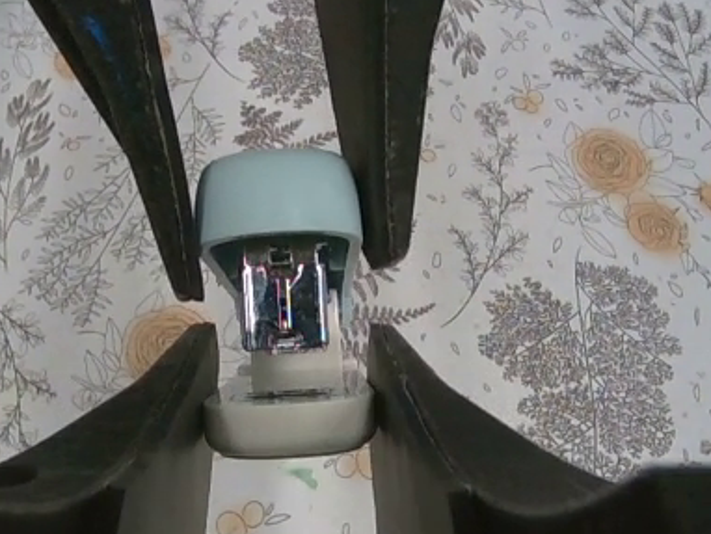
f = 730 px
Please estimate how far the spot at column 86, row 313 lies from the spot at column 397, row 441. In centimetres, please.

Approx. 25 cm

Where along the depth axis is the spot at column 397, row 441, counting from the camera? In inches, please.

Approx. 4 in

